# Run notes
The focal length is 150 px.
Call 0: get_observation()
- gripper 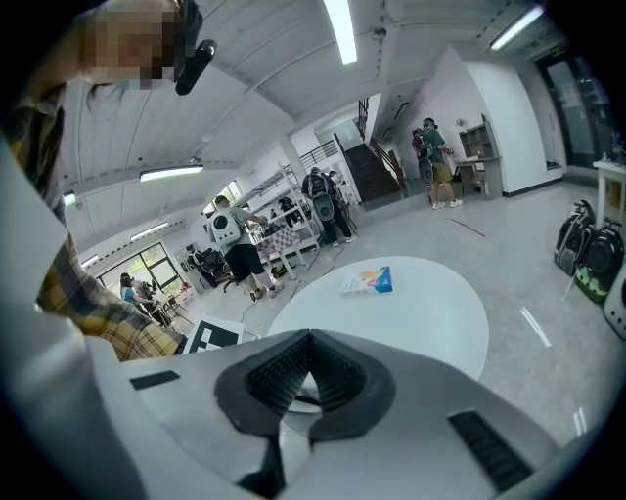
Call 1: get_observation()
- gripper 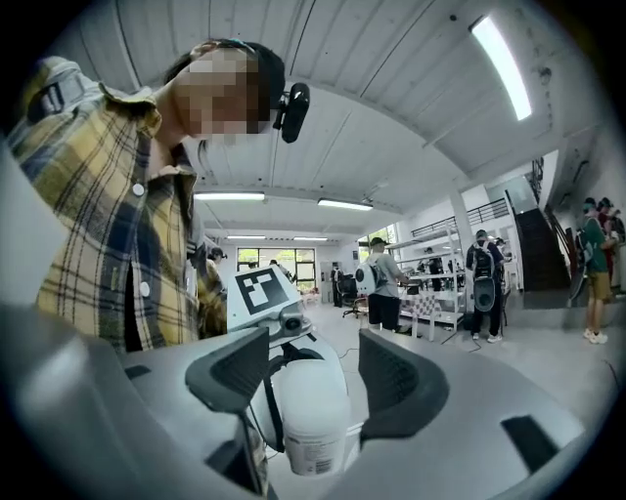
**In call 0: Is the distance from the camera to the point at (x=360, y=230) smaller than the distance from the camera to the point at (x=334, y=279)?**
no

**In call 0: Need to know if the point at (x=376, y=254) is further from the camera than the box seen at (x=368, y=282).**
yes

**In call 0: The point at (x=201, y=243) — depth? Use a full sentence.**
The distance between the lens and the point at (x=201, y=243) is 4.63 m.

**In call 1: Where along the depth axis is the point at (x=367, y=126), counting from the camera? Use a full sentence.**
The point at (x=367, y=126) appears at a camera distance of 1.38 m.

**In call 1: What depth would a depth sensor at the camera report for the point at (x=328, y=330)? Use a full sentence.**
The point at (x=328, y=330) is at a depth of 2.95 m.

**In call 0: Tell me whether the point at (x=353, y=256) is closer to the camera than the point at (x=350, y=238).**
yes

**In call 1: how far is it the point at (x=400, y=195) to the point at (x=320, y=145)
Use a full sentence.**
The distance of the point at (x=400, y=195) from the point at (x=320, y=145) is about 2.26 m.

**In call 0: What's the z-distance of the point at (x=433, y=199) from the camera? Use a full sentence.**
The point at (x=433, y=199) is at a depth of 2.21 m.

